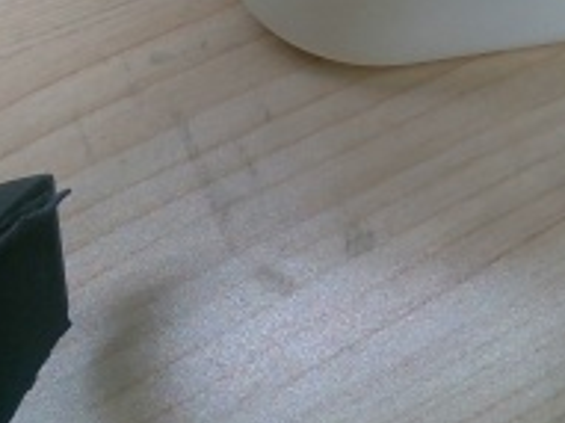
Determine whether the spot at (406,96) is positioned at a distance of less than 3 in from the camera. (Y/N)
N.

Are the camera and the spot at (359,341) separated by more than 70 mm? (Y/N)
Y.

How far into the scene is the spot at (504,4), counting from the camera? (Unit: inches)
Close to 4.6 in.

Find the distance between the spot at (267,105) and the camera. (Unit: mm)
I'd estimate 128 mm.

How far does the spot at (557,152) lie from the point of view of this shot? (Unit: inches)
The camera is 4.7 in from the spot at (557,152).

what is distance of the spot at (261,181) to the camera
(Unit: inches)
I'd estimate 4.8 in.

